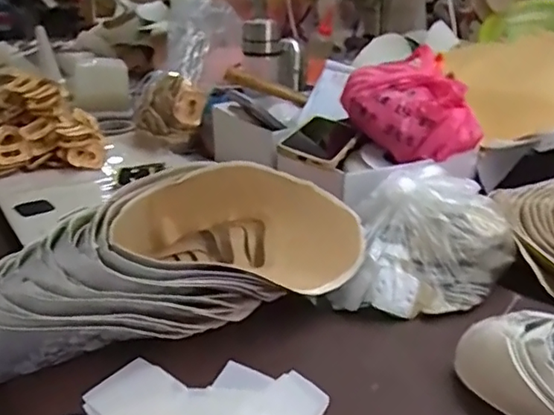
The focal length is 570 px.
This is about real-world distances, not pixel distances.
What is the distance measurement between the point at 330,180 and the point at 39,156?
465mm

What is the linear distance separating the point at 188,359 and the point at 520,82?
693mm

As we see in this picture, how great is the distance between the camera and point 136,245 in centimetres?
60.3

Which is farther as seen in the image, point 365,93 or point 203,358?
point 365,93

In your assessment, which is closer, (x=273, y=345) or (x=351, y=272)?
(x=273, y=345)

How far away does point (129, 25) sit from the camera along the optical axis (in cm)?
154.4

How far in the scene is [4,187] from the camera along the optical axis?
3.051 ft

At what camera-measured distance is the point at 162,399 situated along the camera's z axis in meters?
0.475

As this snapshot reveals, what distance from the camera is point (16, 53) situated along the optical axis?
178.8 cm

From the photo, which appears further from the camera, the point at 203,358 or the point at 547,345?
the point at 203,358

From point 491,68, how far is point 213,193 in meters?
0.606

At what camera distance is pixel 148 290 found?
505 mm

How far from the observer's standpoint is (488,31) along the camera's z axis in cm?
112.5

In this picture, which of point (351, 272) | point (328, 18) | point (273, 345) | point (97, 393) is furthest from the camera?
point (328, 18)

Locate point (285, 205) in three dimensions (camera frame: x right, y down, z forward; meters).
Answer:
(0.009, -0.002, 0.604)

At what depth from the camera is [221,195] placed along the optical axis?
1.985 feet

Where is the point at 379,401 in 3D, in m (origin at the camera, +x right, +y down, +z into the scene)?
(0.085, 0.162, 0.477)

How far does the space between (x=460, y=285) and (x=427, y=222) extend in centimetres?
7.5

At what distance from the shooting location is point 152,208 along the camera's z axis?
58.5 centimetres

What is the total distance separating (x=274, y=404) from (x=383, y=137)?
1.353ft

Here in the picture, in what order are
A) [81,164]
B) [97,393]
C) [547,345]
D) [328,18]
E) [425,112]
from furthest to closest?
[328,18] → [81,164] → [425,112] → [97,393] → [547,345]

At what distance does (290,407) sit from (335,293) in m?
0.154

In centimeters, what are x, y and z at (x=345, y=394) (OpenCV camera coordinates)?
(5.7, 15.7, 48.0)
